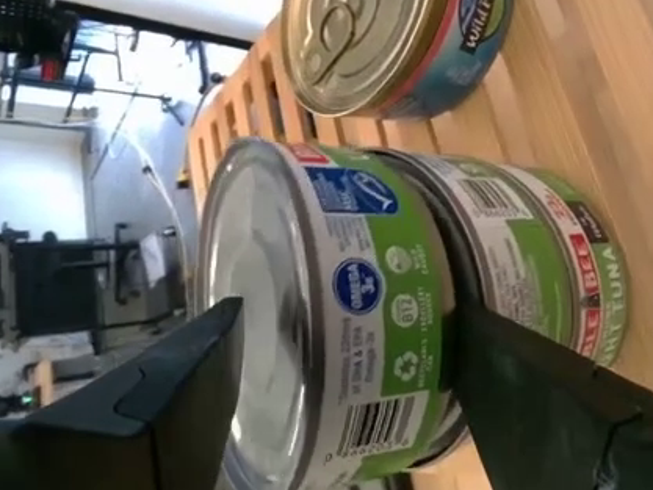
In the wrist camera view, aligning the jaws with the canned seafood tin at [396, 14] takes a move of 1.9 cm right and 6.4 cm up.
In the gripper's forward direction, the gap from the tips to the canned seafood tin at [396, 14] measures 8.0 cm.
